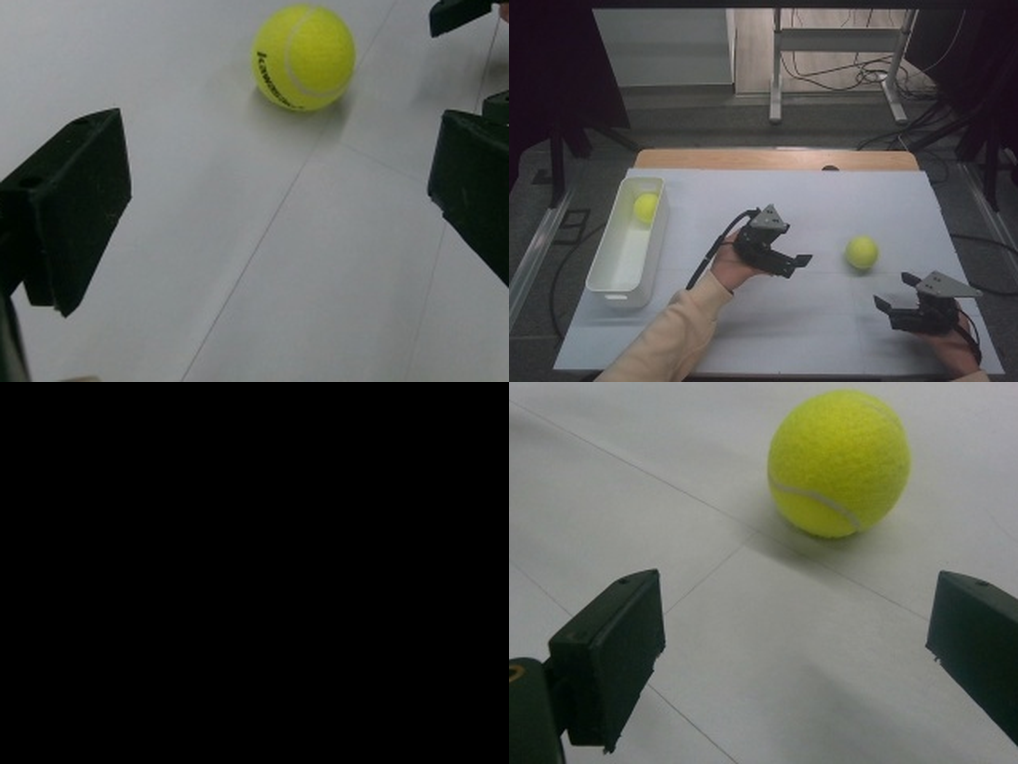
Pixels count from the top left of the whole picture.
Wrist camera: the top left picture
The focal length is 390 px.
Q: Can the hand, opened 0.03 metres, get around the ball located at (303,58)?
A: No
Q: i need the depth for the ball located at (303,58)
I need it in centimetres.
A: 22.5 centimetres or so.
